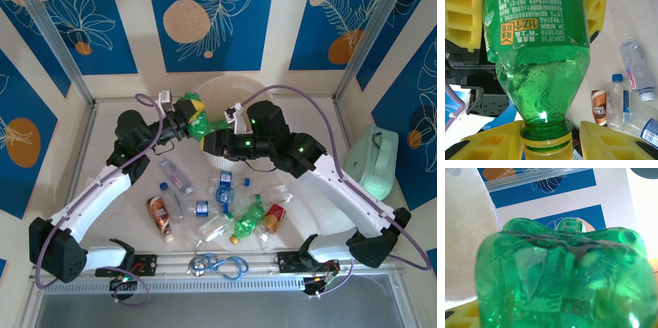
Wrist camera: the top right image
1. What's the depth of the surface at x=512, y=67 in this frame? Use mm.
The distance between the lens and the surface at x=512, y=67 is 63 mm.
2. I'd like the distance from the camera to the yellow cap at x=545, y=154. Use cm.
The camera sees the yellow cap at x=545, y=154 at a depth of 7.1 cm.
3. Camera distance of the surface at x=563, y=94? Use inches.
The estimated depth of the surface at x=563, y=94 from the camera is 2.8 in.
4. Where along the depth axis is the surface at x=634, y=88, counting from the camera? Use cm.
The surface at x=634, y=88 sits 34.1 cm from the camera.
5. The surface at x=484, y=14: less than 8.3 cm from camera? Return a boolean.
true
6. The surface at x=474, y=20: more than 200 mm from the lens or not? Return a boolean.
false
